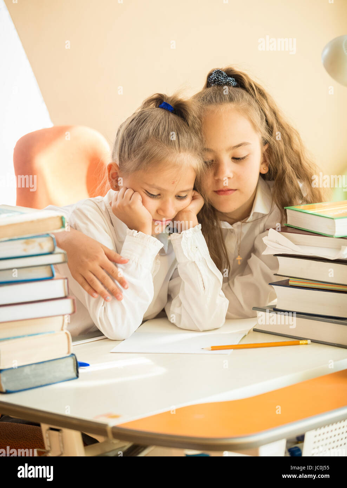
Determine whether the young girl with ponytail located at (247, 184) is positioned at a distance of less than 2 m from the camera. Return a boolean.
true

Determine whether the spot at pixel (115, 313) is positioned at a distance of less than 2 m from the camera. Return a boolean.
true

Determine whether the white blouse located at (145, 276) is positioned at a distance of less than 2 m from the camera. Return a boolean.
true

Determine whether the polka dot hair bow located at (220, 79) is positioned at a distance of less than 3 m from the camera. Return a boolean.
true

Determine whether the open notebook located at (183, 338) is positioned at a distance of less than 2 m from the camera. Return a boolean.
true

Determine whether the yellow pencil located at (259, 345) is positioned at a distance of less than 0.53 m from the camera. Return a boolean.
false

